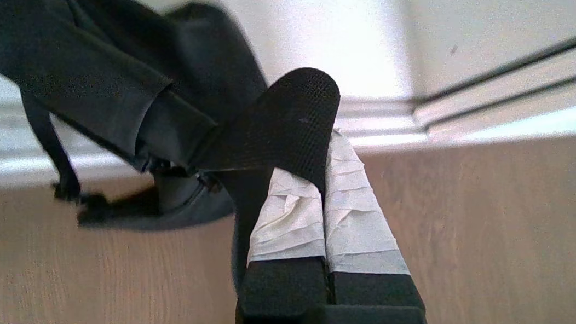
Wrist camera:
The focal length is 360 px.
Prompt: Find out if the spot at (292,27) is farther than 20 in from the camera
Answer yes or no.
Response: yes

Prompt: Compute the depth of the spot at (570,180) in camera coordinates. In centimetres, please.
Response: That's 113.7 cm.

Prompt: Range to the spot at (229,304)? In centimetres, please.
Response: 57.7 cm or so.

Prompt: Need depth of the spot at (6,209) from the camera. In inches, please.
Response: Maybe 18.1 in.

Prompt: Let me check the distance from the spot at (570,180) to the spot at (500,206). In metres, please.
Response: Just about 0.351 m.

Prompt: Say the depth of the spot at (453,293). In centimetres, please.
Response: Its depth is about 83.3 cm.

